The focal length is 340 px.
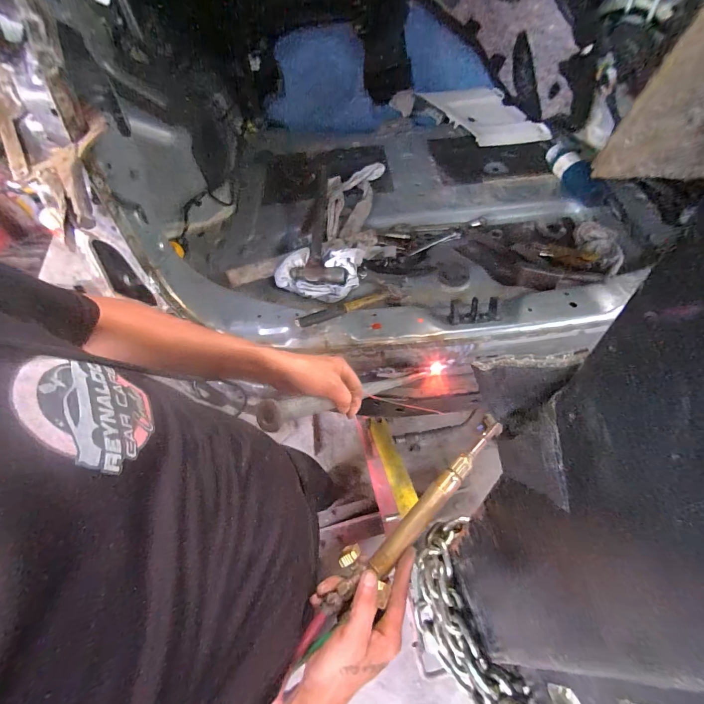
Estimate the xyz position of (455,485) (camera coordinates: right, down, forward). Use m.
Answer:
(0.131, 0.169, 0.426)

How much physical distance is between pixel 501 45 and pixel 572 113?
1.193 ft

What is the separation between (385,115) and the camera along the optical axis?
130.0cm

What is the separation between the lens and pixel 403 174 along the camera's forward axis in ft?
3.473

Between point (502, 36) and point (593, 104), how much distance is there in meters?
0.438

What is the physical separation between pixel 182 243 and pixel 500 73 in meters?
1.194

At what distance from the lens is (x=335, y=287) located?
76.9 centimetres

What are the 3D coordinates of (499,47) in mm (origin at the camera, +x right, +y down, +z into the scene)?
(508, -1051, 1164)

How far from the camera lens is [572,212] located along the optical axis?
940mm

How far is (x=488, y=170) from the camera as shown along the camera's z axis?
1.104m

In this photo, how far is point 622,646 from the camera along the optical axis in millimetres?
201

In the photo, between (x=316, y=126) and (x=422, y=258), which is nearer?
(x=422, y=258)

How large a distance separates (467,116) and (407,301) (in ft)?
2.786

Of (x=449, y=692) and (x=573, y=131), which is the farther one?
(x=573, y=131)

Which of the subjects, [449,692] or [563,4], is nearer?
[449,692]

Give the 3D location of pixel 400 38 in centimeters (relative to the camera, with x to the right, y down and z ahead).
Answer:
(17.5, -113.9, 122.5)

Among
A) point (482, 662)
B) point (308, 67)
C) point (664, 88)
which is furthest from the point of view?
point (308, 67)

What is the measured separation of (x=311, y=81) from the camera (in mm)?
1248

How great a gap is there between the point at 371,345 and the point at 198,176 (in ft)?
2.046

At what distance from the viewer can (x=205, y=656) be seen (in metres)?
0.215

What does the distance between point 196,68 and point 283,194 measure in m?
0.543

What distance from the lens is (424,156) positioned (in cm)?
111.3

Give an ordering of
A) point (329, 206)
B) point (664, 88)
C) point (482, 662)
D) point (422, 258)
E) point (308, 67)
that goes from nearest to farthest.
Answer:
point (664, 88) < point (482, 662) < point (422, 258) < point (329, 206) < point (308, 67)
